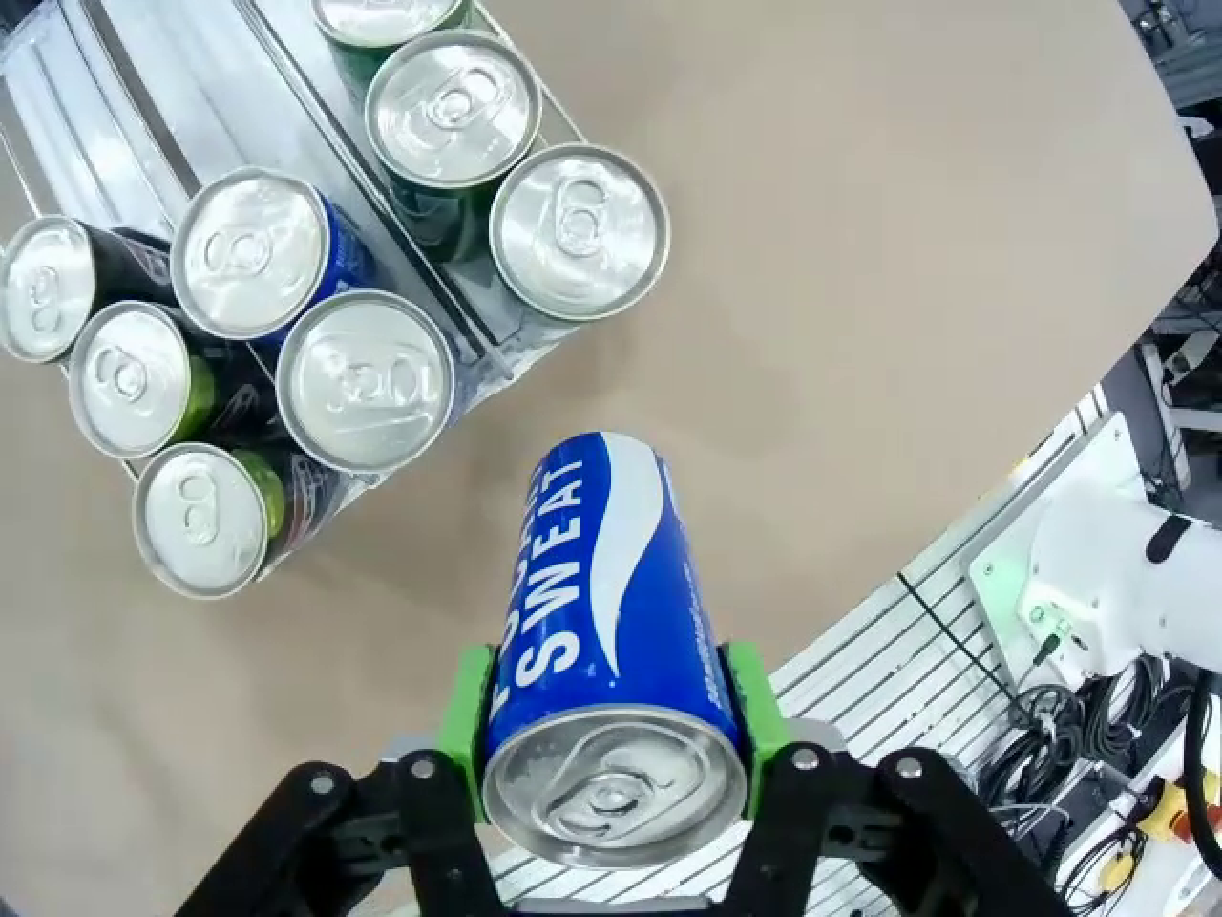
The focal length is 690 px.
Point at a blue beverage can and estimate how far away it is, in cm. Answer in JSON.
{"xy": [613, 772], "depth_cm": 11.4}
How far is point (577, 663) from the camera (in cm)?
11.9
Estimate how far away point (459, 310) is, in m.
0.314
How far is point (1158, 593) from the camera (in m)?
0.414
